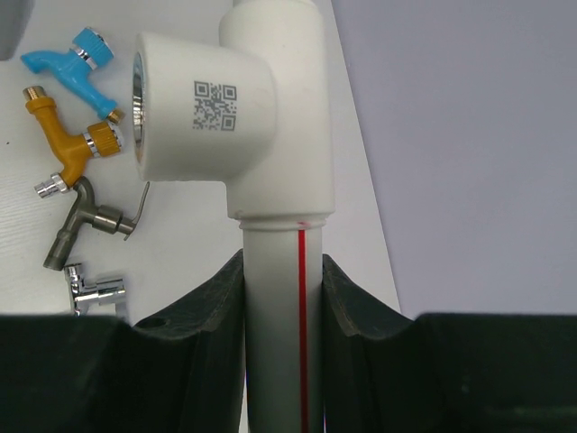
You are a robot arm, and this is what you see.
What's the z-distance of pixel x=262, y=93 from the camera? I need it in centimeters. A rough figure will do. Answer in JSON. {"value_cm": 9}
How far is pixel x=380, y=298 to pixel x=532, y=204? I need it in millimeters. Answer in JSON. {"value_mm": 322}
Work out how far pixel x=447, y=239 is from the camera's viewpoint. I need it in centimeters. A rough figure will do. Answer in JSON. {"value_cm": 59}
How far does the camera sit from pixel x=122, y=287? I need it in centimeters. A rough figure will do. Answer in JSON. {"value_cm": 42}
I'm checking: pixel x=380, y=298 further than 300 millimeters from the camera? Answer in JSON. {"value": true}
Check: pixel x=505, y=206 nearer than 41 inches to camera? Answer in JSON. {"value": true}
